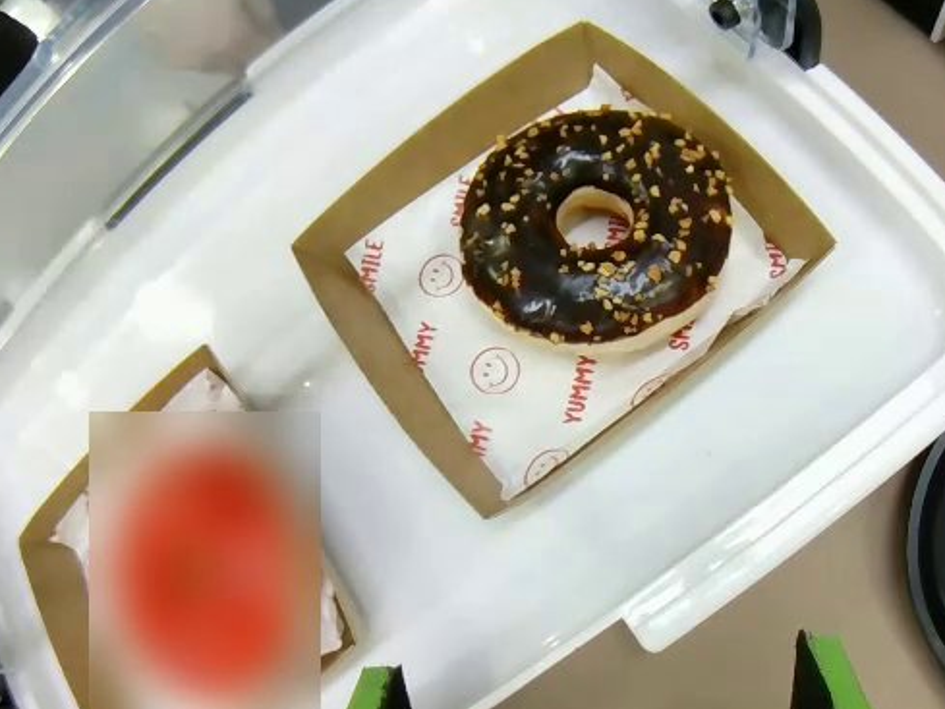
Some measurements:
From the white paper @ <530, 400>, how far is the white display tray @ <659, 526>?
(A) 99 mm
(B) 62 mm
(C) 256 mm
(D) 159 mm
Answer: B
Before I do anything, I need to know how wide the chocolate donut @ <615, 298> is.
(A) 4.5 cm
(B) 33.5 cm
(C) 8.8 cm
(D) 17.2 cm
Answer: C
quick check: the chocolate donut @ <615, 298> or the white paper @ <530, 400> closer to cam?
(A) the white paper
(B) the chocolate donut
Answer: B
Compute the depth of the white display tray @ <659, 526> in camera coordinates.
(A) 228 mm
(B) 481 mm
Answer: A
